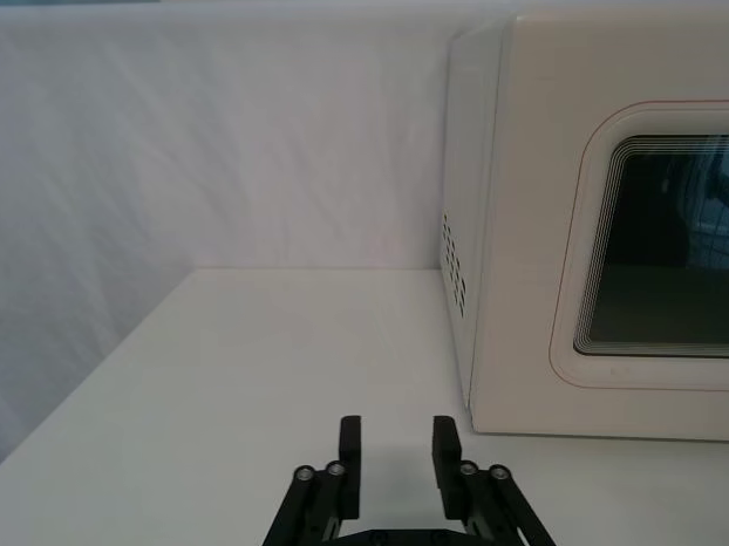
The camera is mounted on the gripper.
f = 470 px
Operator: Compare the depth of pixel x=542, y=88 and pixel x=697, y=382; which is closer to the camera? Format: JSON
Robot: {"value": "pixel x=542, y=88"}
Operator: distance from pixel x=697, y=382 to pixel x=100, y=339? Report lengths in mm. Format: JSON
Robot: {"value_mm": 672}
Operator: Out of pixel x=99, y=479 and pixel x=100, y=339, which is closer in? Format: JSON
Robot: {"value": "pixel x=99, y=479"}
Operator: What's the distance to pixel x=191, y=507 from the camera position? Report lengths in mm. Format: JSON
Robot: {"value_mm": 260}
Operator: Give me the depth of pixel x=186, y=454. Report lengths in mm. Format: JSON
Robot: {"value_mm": 300}
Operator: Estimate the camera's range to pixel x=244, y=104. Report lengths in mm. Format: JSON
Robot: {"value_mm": 500}
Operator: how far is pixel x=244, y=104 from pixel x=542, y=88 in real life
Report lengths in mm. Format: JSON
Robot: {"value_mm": 375}
